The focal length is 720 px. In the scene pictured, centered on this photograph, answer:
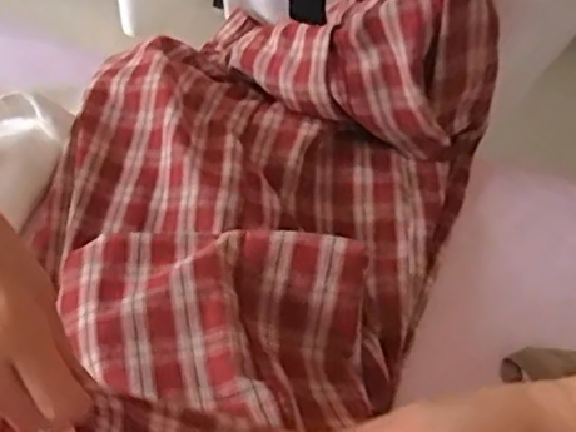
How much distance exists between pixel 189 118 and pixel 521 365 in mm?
325

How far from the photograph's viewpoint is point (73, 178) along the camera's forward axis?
57.7 cm

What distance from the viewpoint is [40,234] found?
54.3 cm

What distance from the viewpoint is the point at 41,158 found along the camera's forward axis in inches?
22.88

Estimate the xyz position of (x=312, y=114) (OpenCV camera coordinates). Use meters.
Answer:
(0.015, -0.087, 0.658)

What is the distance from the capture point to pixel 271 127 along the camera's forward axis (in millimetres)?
643

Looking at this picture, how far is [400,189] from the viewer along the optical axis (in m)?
0.64

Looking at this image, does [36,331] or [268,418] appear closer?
[36,331]

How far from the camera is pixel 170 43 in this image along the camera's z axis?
0.71 metres

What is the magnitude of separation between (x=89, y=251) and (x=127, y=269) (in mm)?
34

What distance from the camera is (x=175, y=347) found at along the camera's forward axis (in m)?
0.43

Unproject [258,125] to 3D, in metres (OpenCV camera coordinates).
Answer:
(-0.030, -0.077, 0.642)

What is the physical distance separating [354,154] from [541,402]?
0.35 m

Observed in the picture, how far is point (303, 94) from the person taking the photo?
2.109 ft

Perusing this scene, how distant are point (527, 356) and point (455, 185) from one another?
15.9 cm

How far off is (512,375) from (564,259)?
12.9cm

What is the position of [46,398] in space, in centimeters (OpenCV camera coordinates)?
(-10.4, 7.9, 29.4)

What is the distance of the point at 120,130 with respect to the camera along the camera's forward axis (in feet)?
2.02

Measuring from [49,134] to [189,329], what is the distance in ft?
0.82
